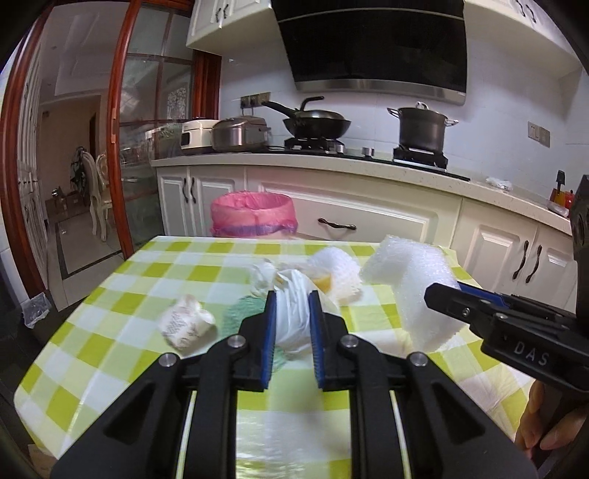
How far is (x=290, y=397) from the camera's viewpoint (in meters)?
0.197

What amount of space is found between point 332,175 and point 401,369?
2.137 feet

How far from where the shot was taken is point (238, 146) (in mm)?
1114

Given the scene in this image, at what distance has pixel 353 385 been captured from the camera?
0.064 meters

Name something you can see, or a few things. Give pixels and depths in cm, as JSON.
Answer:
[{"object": "crumpled cup", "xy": [186, 324], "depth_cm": 23.4}, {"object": "white wrapper", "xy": [292, 313], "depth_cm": 12.7}, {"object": "pink-lined bin", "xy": [253, 214], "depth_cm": 56.4}, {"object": "table", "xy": [110, 294], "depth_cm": 31.7}]

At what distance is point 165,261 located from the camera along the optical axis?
44.6cm

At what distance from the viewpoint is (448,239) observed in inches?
21.71

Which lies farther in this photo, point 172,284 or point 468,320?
point 172,284

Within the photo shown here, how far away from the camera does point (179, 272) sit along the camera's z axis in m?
0.411

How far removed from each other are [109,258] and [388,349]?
2.276 meters

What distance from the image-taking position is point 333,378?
0.214ft

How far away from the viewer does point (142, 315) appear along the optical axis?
287 millimetres

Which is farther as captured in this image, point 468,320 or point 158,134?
point 158,134

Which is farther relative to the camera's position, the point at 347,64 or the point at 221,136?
the point at 221,136

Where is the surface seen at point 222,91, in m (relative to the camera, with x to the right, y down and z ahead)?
(-0.544, -1.157, 1.405)

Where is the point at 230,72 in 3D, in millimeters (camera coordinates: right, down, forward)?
(-480, -1287, 1315)

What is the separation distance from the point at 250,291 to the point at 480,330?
1.090ft

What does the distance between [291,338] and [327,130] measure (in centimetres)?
90.4
